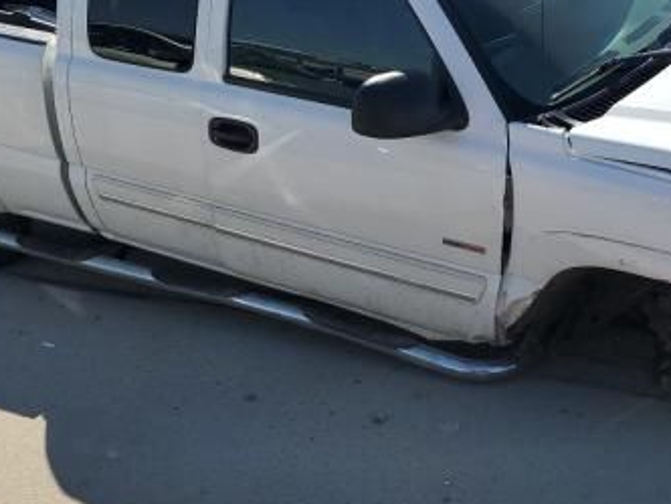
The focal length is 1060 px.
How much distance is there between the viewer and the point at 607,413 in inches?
151

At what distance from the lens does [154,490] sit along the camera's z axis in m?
3.66

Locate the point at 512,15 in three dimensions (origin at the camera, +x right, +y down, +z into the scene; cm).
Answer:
(62, -82, 369)

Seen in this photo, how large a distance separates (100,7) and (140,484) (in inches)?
76.8

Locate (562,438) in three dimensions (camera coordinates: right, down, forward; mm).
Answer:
(807, 661, 3704)

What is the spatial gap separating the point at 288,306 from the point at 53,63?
1.43 meters

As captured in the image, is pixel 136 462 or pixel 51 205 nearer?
pixel 136 462

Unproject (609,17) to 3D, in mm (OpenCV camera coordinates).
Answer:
(1015, -869, 3902)

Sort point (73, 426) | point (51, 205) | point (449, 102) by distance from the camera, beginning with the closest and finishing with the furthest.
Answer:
point (449, 102)
point (73, 426)
point (51, 205)

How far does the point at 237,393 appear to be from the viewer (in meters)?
4.25

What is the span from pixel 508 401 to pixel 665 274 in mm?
970

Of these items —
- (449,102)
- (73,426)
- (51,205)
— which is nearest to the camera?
(449,102)

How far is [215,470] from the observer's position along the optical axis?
3739 mm

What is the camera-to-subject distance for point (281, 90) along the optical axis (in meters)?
3.92

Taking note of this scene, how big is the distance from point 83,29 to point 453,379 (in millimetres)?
2080

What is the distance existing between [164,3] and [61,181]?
102 cm

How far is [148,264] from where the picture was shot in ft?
16.2

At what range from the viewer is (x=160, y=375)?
176 inches

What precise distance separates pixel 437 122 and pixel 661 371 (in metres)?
1.26

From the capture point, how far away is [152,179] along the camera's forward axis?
4446 mm

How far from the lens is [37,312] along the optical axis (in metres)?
5.17

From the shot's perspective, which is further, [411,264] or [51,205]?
[51,205]

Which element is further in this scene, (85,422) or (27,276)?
(27,276)
